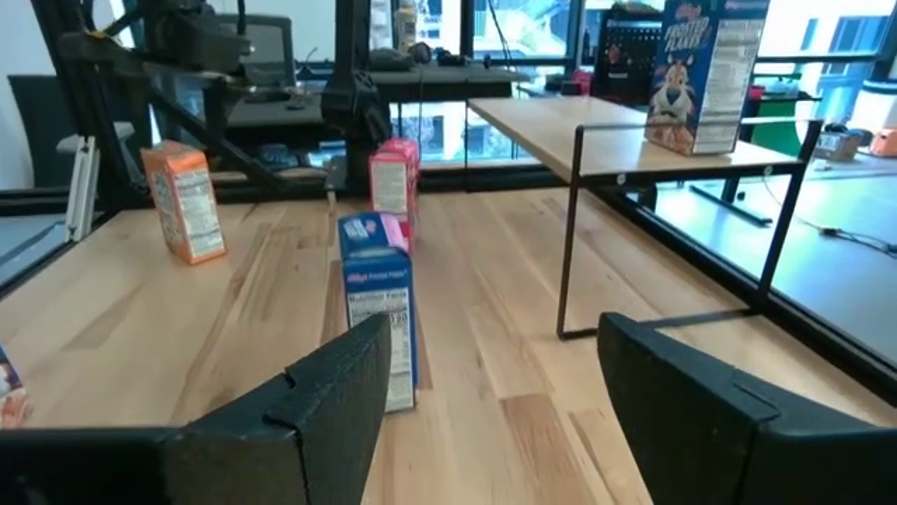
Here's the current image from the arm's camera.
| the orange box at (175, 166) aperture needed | 7.0 cm |
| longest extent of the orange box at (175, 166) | 13.4 cm |
